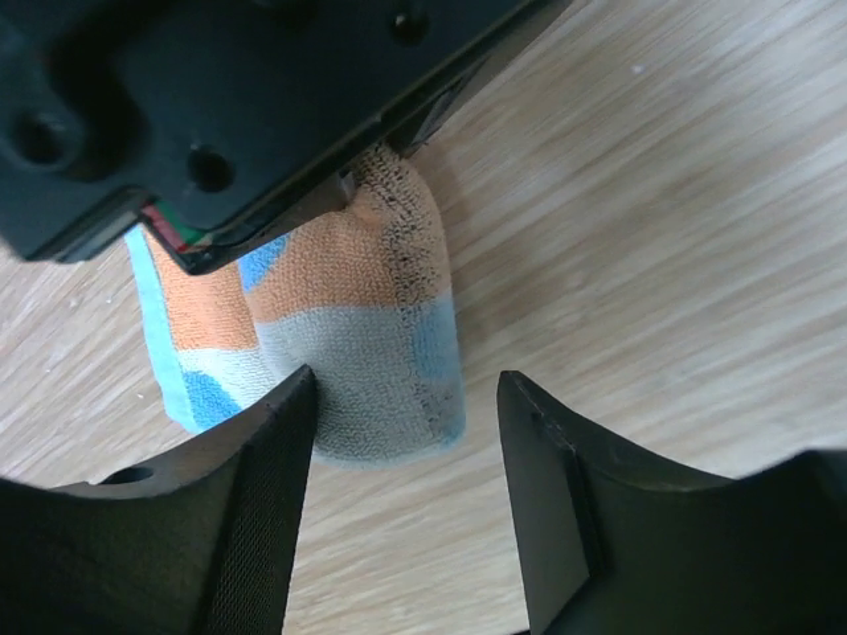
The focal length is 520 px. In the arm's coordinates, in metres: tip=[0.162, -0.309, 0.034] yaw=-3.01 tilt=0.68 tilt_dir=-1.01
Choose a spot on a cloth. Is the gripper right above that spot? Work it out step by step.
Cloth: at (348, 296)
Spot straight below the gripper: (413, 384)
Error right in the image ≈ -0.011 m
Error up in the image ≈ 0.029 m
Image right, in the arm's axes = (cos(yaw), sin(yaw)) = (cos(-3.01), sin(-3.01)) = (-0.991, -0.131)
Image up, in the arm's axes = (-sin(yaw), cos(yaw)) = (0.131, -0.991)
Move = error right × image right + error up × image up = -0.011 × (-0.991, -0.131) + 0.029 × (0.131, -0.991) = (0.015, -0.027) m
Target = tip + move = (0.162, -0.309) + (0.015, -0.027) = (0.177, -0.336) m
Length of the move = √(0.015² + (-0.027)²) = 0.031 m
Lined up (within 0.02 m)? 0.031 ≥ 0.02, so no
